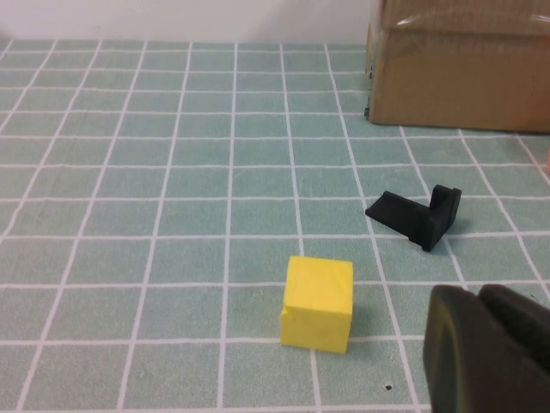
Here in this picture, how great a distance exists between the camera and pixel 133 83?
19.79 inches

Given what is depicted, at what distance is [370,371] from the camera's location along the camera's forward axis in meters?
0.270

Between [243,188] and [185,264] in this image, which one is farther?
[243,188]

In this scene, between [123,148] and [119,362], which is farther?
[123,148]

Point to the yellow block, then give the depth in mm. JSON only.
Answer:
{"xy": [318, 303], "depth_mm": 258}

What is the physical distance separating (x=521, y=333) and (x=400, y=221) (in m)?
0.260

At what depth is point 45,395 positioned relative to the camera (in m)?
0.259

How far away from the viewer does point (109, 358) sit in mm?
275

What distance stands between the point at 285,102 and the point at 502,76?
0.180 m

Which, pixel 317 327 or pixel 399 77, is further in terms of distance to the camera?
pixel 399 77

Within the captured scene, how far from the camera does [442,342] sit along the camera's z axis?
0.338 ft

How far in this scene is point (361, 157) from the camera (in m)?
0.414

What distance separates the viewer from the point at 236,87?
0.500 meters

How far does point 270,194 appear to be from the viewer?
1.240ft

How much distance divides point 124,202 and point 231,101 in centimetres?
16.2

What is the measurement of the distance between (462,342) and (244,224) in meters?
0.272

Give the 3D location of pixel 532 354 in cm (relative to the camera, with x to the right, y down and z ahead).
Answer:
(4.0, 2.1, 8.1)

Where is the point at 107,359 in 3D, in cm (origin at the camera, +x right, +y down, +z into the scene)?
(-8.6, 7.4, 27.5)
